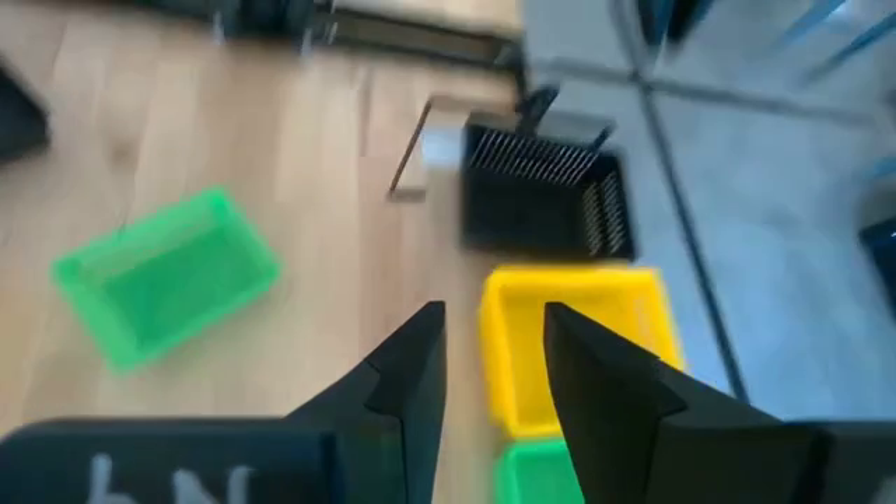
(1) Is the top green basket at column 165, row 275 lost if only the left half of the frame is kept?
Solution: No.
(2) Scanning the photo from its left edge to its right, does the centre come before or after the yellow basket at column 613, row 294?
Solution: Before.
